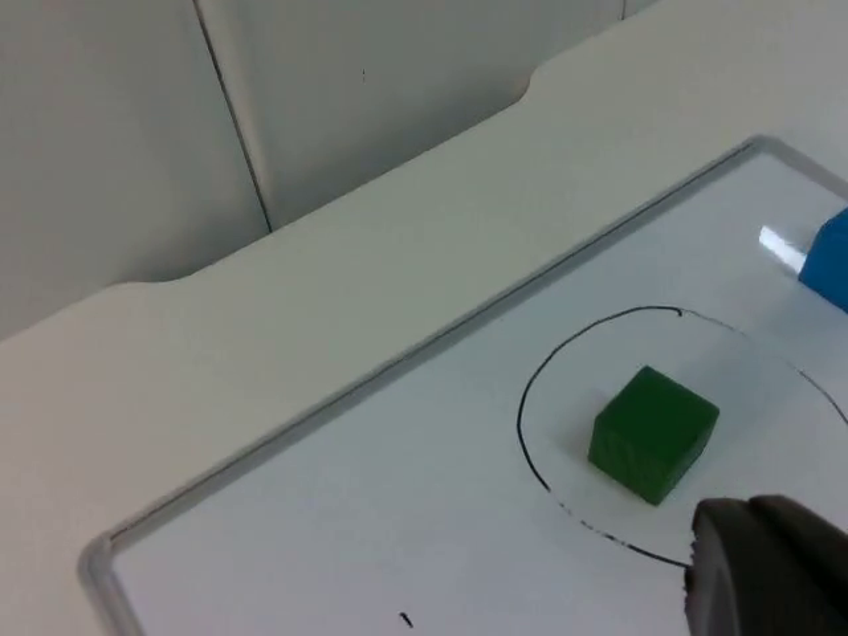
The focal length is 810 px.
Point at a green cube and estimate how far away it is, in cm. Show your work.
Location: (652, 431)
Edges: (617, 481), (681, 387)
Apparent size = √((681 - 617)² + (481 - 387)²) = 114 px
True size ≈ 6.7 cm
Distance from the camera = focal length · true size / apparent size = 810 · 6.7 / 114 = 47.6 cm
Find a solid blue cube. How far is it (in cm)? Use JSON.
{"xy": [826, 268], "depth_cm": 54.7}
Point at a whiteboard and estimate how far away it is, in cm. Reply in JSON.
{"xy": [399, 513], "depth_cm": 48.1}
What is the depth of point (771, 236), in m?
0.597
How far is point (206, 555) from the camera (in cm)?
47.4
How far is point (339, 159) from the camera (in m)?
0.691
